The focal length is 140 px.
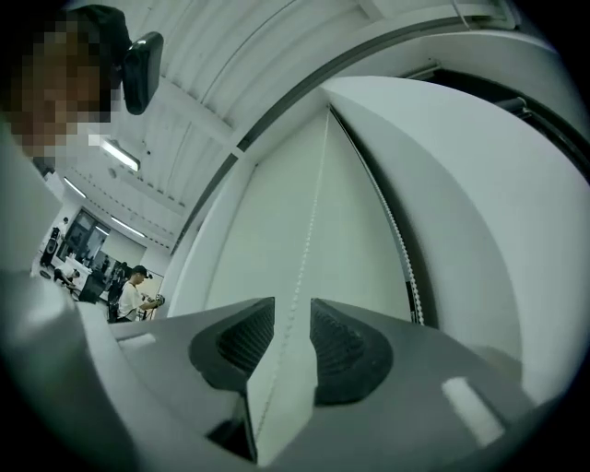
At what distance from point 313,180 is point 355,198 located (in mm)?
178

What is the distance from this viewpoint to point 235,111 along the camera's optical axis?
95.7cm

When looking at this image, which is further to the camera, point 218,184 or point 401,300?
point 218,184

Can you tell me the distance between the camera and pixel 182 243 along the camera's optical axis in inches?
73.71

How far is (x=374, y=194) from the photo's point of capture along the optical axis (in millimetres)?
244

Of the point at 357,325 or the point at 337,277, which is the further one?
the point at 337,277

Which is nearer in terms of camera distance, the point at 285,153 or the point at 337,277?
the point at 337,277

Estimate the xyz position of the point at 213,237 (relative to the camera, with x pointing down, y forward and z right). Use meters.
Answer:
(0.022, 0.674, -0.430)

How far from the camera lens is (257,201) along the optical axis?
2.134 ft

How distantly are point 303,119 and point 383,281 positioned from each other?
1057mm

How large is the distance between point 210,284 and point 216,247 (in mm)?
189

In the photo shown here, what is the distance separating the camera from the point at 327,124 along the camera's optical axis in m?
0.556

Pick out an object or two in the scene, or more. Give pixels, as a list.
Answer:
- chain (312, 221)

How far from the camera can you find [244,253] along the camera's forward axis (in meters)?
0.498

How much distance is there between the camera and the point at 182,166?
4.650 feet

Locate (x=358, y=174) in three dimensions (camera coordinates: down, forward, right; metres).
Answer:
(-0.138, 0.297, 0.149)

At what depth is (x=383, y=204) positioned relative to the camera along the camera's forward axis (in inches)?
8.76

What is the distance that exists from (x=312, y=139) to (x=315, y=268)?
1.968 ft
